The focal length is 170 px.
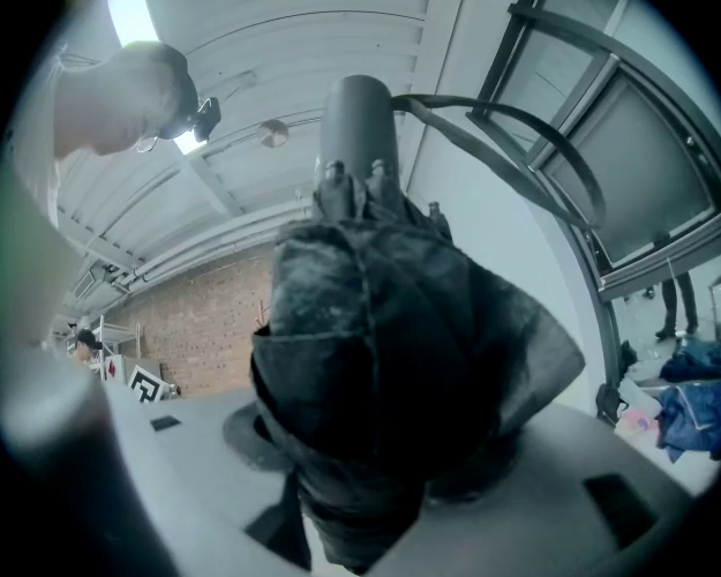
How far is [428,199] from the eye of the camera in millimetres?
1507

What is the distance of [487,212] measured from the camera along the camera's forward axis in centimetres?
89.9

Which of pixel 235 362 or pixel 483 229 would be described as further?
pixel 235 362

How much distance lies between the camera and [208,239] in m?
1.50

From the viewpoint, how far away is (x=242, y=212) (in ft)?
5.62

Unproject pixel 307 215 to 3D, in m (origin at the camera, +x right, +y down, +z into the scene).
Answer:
(-0.525, -0.719, 1.604)

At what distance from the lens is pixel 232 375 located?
1.40m

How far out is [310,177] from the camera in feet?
5.33

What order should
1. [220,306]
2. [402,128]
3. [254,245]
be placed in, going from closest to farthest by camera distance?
[402,128] < [220,306] < [254,245]

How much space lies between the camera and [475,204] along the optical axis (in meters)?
0.97

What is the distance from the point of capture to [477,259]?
1096 millimetres

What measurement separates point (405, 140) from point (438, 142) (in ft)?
1.32

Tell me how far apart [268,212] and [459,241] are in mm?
1676

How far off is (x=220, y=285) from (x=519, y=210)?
103.94 inches

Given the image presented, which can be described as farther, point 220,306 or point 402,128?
point 220,306

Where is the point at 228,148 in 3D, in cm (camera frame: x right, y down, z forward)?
(-114.3, -119.7, 104.8)

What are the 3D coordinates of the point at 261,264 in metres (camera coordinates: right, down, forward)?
(-1.082, -0.256, 1.753)

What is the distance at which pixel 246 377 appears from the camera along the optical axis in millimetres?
1396

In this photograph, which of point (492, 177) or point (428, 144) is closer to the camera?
point (492, 177)

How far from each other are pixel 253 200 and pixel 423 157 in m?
1.83

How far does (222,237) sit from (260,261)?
1.599 ft

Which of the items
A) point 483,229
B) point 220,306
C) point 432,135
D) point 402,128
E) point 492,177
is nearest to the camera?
point 492,177

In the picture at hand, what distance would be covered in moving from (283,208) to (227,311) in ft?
3.93
